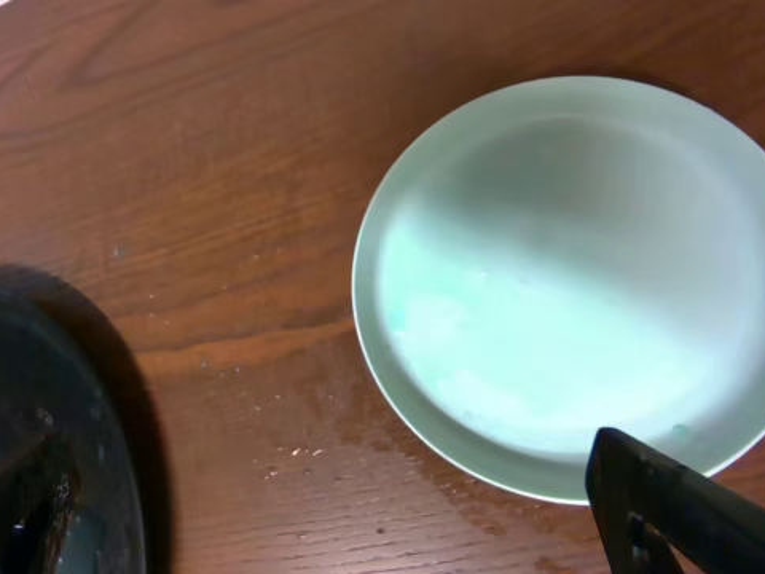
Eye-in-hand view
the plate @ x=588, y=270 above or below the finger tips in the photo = above
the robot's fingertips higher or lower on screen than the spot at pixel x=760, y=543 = higher
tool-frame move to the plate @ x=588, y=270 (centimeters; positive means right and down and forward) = 12.3, 2.3, 15.1
